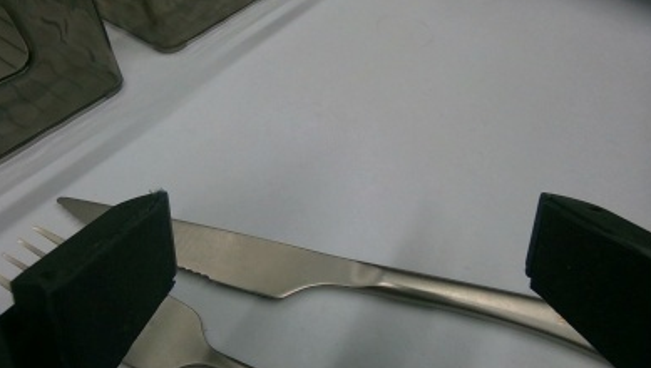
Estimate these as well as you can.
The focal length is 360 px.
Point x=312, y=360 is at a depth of 121 mm.
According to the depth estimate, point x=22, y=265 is 127 mm from the camera.
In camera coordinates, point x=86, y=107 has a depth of 171 mm.
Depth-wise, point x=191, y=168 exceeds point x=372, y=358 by 39 mm.
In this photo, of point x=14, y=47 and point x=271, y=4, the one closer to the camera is point x=14, y=47.
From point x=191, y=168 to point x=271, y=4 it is 149 mm.
